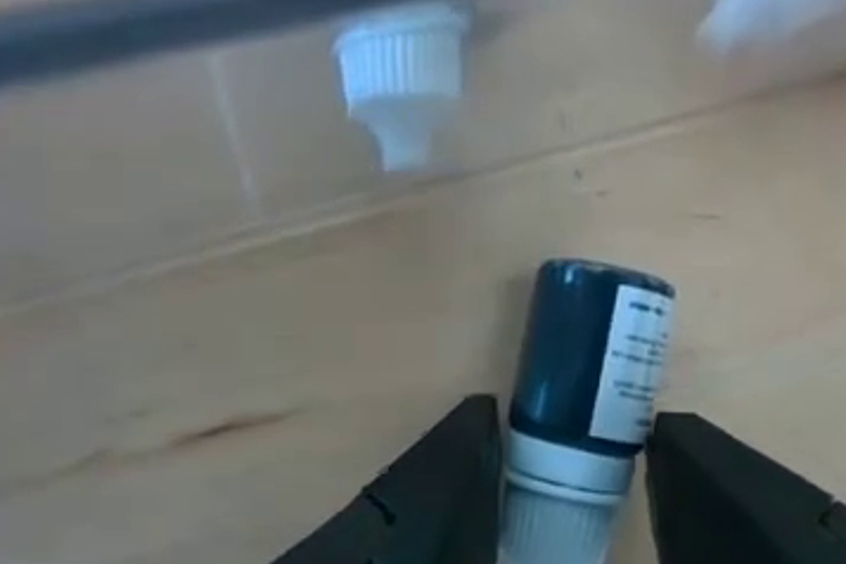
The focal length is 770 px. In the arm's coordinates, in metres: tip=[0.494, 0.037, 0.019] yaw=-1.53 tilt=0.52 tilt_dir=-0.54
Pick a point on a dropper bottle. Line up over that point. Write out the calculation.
Dropper bottle: at (600, 309)
Going straight down, the gripper lands at: (579, 434)
Gap right in the picture ≈ -0.003 m
Gap up in the picture ≈ 0.016 m
Picture right, in the arm's axes = (cos(yaw), sin(yaw)) = (cos(-1.53), sin(-1.53)) = (0.041, -0.999)
Picture up, in the arm's axes = (-sin(yaw), cos(yaw)) = (0.999, 0.041)
Move = gap right * picture right + gap up * picture up = -0.003 * (0.041, -0.999) + 0.016 * (0.999, 0.041) = (0.016, 0.004) m
Target = tip + move = (0.494, 0.037) + (0.016, 0.004) = (0.510, 0.041) m
Length of the move = sqrt(0.016^2 + 0.004^2) = 0.016 m
Lined up before moving (within 0.02 m)? 0.016 < 0.02, so yes
